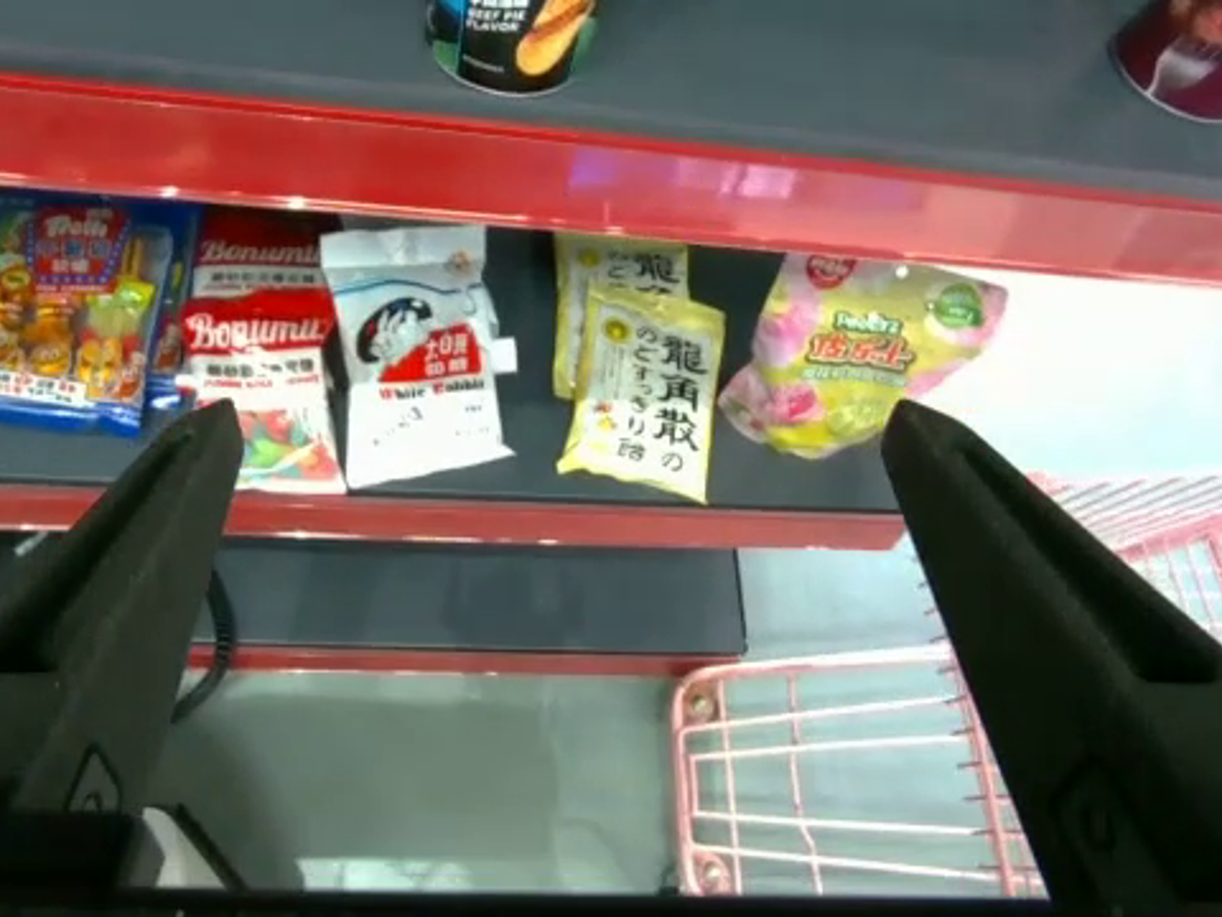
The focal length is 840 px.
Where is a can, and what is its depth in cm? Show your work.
Position in the image: (505, 42)
Edge pixels: (431, 47), (586, 47)
Apparent span = 586 - 431 = 155 px
Physical span ~ 5.8 cm
Depth = focal length * physical span / apparent span = 840 * 5.8 / 155 = 31.4 cm
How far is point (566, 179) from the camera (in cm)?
33.2
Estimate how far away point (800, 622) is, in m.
1.185
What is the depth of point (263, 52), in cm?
31.3
